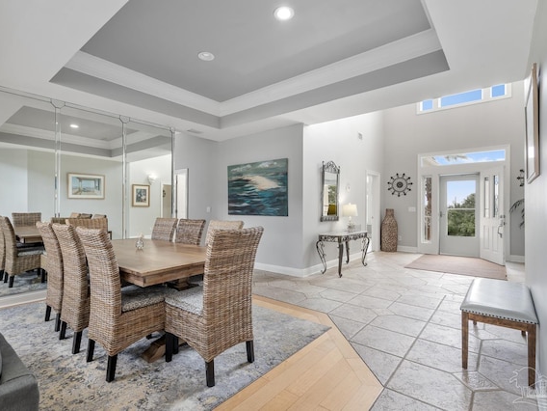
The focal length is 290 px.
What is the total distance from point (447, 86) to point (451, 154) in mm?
4507

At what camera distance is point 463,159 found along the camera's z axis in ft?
22.7

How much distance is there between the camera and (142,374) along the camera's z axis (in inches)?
78.8

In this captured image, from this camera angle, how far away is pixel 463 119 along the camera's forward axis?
6.84 m

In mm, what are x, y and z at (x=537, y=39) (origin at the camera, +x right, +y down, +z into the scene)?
(1799, -1131, 1973)

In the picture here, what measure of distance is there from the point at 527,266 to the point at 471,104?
18.1 ft

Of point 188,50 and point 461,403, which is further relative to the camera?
point 188,50

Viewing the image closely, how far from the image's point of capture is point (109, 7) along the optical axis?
2.05 metres

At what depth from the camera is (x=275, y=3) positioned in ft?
8.23

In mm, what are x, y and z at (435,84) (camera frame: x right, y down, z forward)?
(1783, -1327, 3184)

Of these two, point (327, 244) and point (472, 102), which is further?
point (472, 102)

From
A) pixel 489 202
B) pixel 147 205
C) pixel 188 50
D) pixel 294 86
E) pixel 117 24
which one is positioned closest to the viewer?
pixel 117 24

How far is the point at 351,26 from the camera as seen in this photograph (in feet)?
9.32

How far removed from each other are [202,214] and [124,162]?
187cm

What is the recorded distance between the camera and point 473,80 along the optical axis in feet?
10.2

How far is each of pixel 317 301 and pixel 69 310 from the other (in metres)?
2.54

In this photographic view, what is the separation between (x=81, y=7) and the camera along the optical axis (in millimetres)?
2037

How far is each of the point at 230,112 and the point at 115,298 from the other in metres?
3.70

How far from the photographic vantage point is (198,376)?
199 centimetres

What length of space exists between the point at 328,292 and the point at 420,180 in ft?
16.3

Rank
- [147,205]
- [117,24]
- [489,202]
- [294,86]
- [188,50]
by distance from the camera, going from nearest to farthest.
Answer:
[117,24]
[188,50]
[294,86]
[147,205]
[489,202]

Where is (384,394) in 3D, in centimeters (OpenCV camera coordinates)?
(71, 120, 184)

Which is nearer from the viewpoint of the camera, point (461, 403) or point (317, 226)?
point (461, 403)
